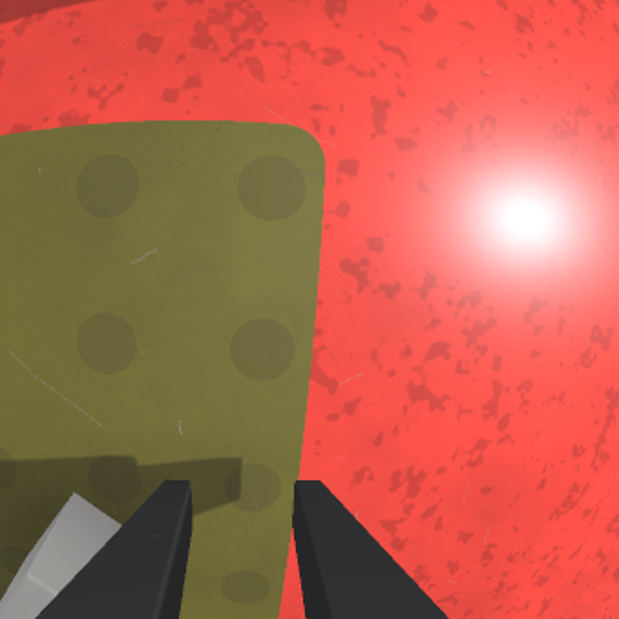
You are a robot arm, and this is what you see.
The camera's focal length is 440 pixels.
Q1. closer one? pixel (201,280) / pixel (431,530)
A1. pixel (201,280)

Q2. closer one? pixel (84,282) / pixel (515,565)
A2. pixel (84,282)

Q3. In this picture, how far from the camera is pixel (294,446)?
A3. 13.9 cm

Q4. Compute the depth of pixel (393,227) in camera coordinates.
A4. 13.4 cm

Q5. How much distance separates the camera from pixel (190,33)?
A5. 11.5 cm

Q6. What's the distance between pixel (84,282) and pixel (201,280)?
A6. 3.6 cm

